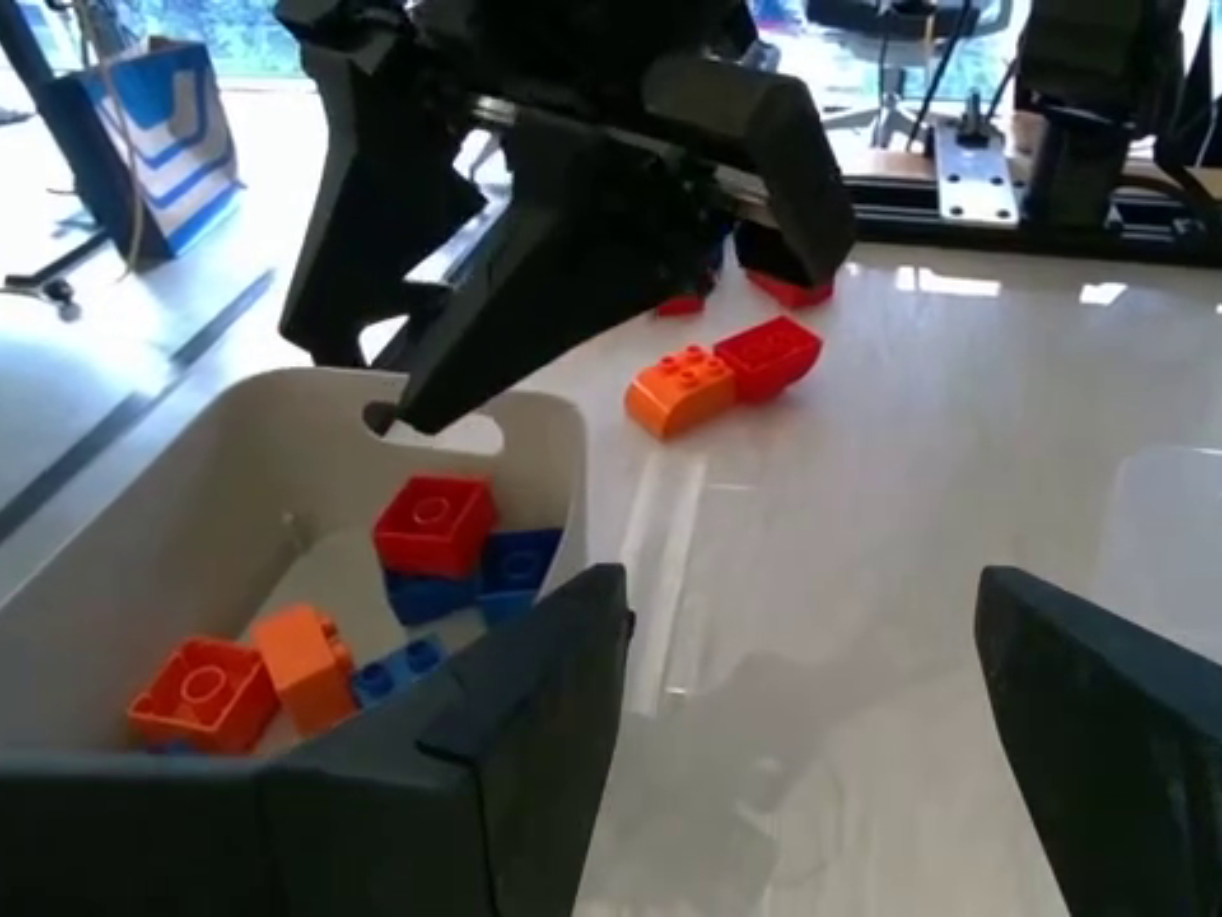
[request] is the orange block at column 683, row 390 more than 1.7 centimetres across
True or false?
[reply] True
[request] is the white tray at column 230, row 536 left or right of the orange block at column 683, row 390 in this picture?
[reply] Left
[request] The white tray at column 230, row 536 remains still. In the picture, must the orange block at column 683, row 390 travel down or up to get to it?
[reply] Down
